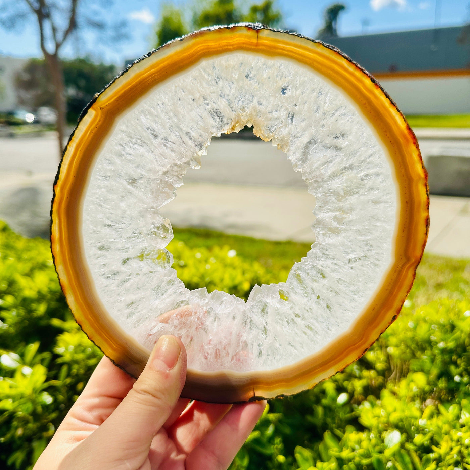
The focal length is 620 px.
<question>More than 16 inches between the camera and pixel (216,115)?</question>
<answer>No</answer>
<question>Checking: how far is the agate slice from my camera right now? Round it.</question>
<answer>It's 12 inches away.</answer>
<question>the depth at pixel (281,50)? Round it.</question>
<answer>Maybe 11 inches.</answer>
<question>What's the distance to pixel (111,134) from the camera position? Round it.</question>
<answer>I'd estimate 11 inches.</answer>
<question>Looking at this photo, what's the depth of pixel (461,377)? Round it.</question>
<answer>Maybe 14 inches.</answer>
